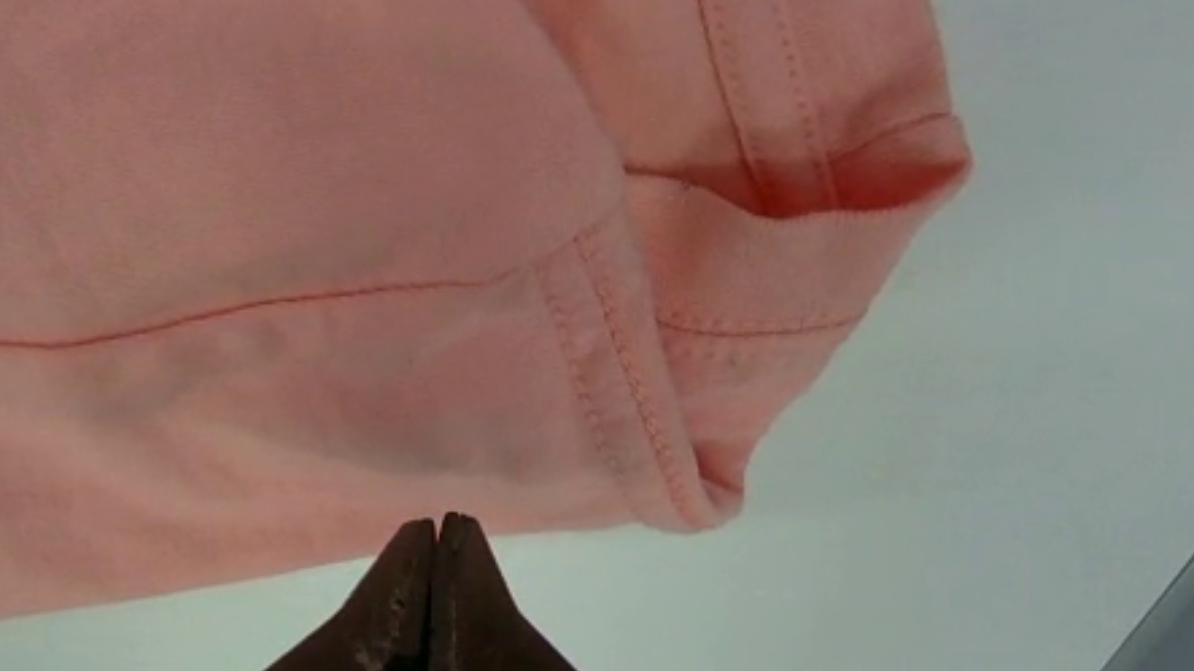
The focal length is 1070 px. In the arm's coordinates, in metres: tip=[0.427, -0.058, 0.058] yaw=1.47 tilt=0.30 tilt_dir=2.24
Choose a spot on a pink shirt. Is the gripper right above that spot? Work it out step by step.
Pink shirt: at (179, 165)
Spot straight below the gripper: (431, 500)
Gap right in the image ~ -0.026 m
Gap up in the image ~ 0.055 m
Image right, in the arm's axes = (cos(yaw), sin(yaw)) = (cos(1.47), sin(1.47)) = (0.101, 0.995)
Image up, in the arm's axes = (-sin(yaw), cos(yaw)) = (-0.995, 0.101)
Move = gap right * image right + gap up * image up = -0.026 * (0.101, 0.995) + 0.055 * (-0.995, 0.101) = (-0.057, -0.020) m
New position = tip + move = (0.427, -0.058) + (-0.057, -0.020) = (0.370, -0.078) m
Distance to move = sqrt((-0.057)**2 + (-0.020)**2) = 0.060 m
Lined up (within 0.02 m)? 0.060 >= 0.02, so no
